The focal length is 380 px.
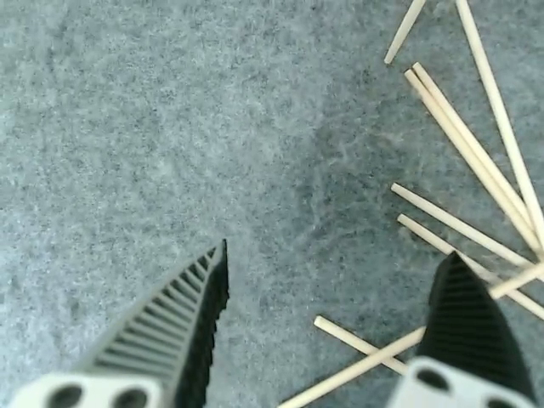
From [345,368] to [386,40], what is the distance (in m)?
0.178

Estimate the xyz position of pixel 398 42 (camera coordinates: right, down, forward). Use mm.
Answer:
(69, -90, 210)

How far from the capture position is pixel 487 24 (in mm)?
208

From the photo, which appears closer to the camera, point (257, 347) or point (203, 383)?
point (203, 383)

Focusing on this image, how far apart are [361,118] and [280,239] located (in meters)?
0.079

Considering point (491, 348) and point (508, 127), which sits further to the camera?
point (508, 127)

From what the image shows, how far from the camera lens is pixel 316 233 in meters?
0.207

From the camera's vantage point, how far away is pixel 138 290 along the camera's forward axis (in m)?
0.208

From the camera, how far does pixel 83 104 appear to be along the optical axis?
0.216 meters

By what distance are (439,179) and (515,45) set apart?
0.084 metres

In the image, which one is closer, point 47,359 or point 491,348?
point 491,348

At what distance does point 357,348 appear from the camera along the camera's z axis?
201 millimetres

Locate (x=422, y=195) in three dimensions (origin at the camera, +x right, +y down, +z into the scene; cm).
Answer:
(8.1, -0.6, 20.5)

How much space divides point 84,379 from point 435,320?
0.254 feet

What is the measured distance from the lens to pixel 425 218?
0.205m

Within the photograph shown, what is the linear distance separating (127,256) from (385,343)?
0.146 m

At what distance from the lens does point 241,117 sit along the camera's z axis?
21.2 centimetres

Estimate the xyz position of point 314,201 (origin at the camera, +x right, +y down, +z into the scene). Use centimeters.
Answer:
(2.4, -0.3, 20.8)

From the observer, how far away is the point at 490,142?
0.674 ft

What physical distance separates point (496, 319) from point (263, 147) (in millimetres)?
145

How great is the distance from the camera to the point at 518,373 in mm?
75
